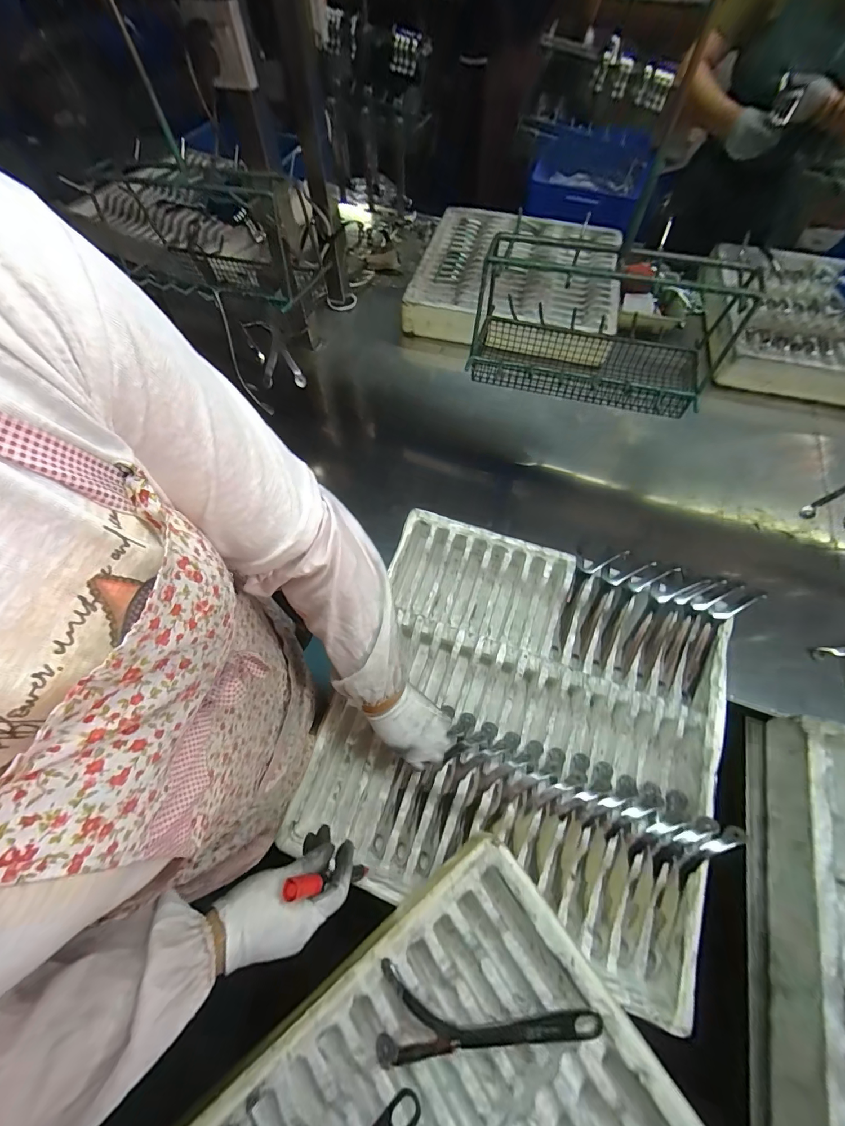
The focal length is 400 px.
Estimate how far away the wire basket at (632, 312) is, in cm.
55.6
